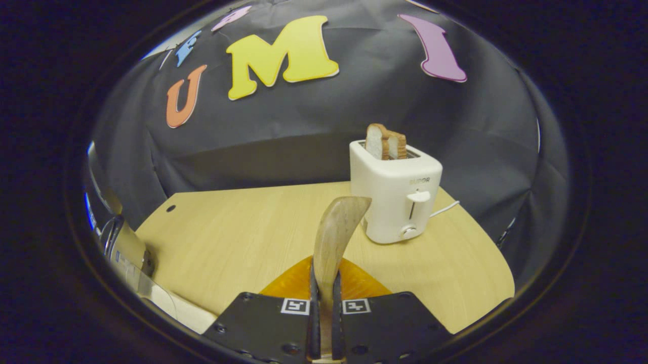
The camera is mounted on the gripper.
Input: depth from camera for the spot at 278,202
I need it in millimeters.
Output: Roughly 437 mm.
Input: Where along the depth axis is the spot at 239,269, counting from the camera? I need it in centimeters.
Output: It's roughly 24.7 cm from the lens.
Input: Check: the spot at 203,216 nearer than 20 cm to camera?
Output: nope
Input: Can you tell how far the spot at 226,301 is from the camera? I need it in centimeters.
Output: The depth is 18.3 cm.
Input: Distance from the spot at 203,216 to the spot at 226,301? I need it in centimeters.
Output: approx 33.1 cm
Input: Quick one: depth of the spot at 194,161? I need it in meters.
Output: Somewhere near 0.537 m.
